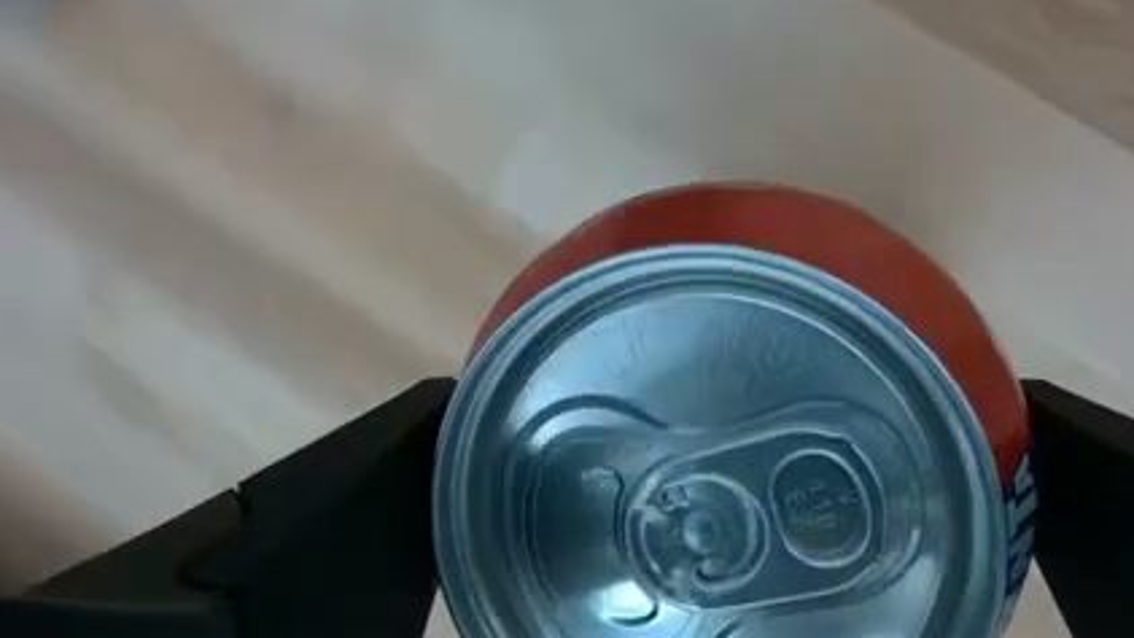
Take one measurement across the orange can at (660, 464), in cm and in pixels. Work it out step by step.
Physical size ≈ 5.9 cm
Opposite edges: (435, 464), (1030, 464)
Size in the image = 1030 − 435 = 595 px
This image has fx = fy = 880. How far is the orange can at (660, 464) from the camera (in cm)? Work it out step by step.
Distance = focal length × physical size / size in the image = 880 × 5.9 / 595 = 8.7 cm
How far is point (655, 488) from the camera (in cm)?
8.5
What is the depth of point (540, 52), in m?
0.199
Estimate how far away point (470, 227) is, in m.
0.216
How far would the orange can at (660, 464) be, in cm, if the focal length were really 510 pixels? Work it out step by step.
Distance = focal length × physical size / size in the image = 510 × 5.9 / 595 = 5.1 cm
